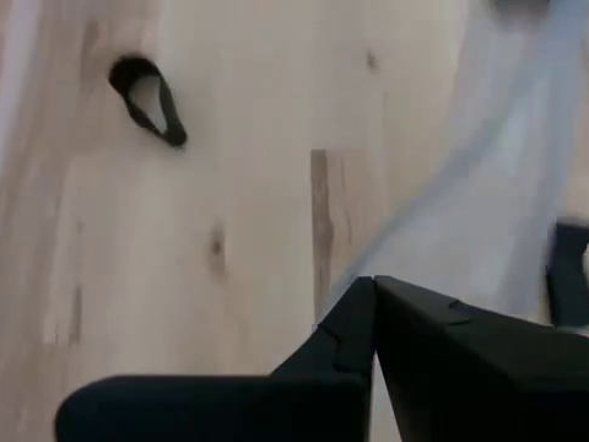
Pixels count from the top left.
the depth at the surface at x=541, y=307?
19.8 cm
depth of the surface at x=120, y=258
21.5 cm
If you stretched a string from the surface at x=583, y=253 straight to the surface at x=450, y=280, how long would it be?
7.6 cm
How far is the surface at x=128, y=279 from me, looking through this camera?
21.2 cm
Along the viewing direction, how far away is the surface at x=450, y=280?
20.4 cm
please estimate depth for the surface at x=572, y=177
21.5 cm
